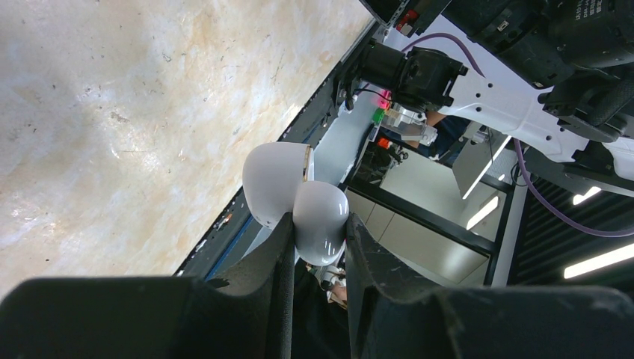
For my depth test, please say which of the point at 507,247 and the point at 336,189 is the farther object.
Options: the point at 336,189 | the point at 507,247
the point at 507,247
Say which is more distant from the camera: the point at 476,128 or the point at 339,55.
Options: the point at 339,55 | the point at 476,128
the point at 476,128
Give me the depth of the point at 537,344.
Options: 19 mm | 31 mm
31 mm
